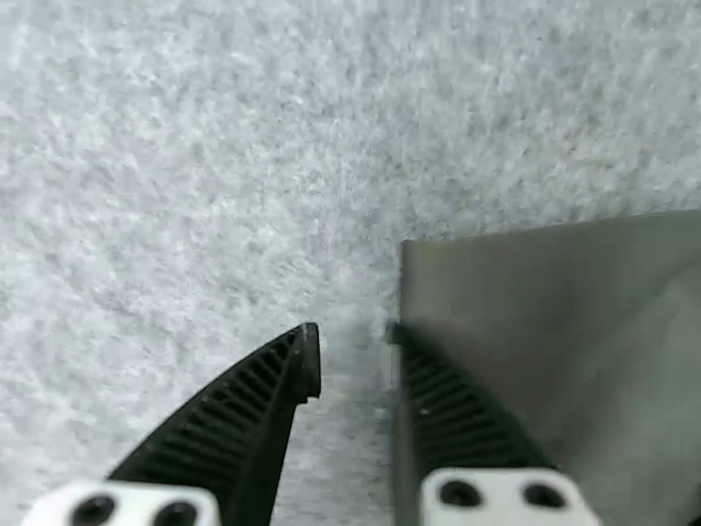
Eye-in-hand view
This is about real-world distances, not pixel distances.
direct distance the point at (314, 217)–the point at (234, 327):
4.3 cm
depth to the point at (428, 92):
13.9 cm
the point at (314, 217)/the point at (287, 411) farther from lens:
the point at (314, 217)
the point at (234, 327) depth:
15.7 cm
